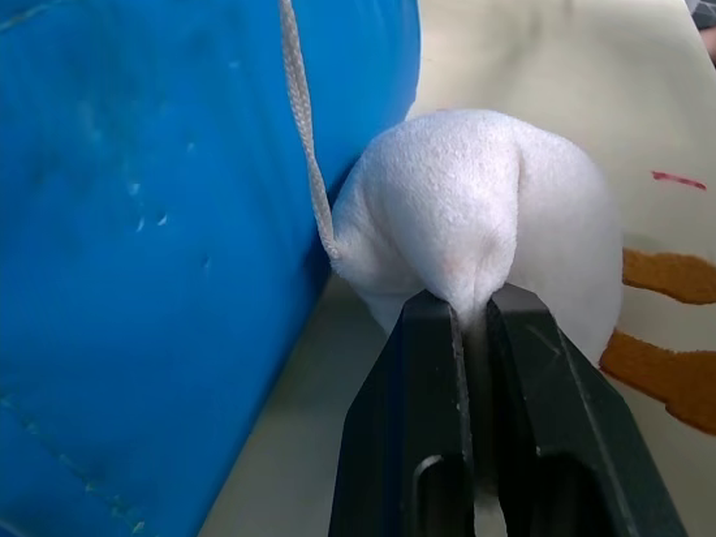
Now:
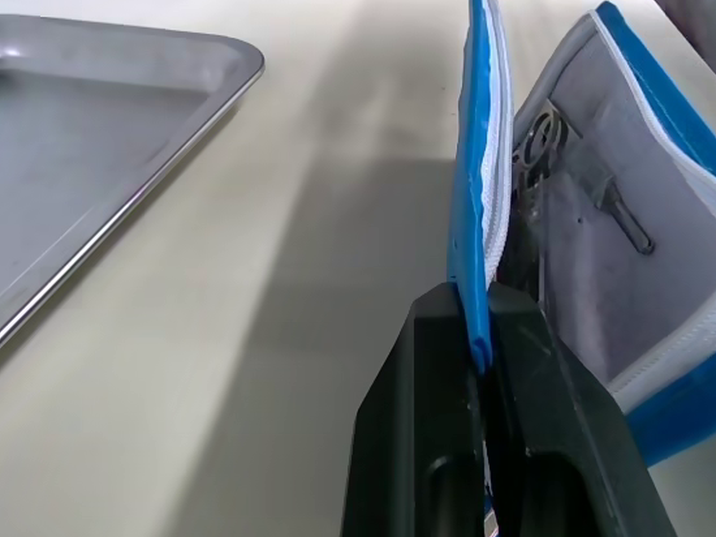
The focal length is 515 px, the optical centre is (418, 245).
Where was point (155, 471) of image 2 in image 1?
out of view
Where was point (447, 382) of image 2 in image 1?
on the gripper
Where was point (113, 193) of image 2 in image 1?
out of view
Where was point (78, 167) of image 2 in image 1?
out of view
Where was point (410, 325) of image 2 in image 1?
on the gripper
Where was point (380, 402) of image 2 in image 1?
on the gripper
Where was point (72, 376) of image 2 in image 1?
out of view
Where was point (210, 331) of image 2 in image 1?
out of view
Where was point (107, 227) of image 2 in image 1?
out of view
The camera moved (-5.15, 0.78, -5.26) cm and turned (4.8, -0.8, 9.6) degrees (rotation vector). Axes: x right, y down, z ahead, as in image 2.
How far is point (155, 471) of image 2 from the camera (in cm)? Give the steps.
Match in image 1: out of view, so can't triangulate
Estimated depth ≈ 12.7 cm
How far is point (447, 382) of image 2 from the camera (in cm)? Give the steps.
Match in image 1: it moves with the camera, so can't triangulate
Estimated depth ≈ 6.4 cm
